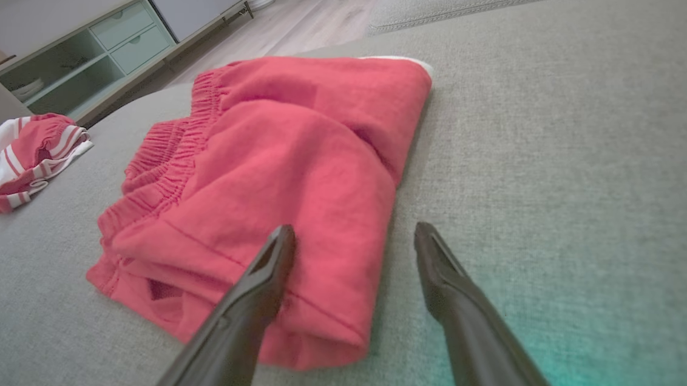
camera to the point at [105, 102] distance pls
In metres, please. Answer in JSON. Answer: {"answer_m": 1.738}
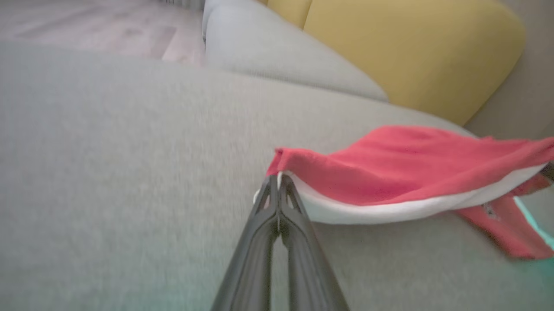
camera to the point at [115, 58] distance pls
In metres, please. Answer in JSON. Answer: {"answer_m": 0.255}
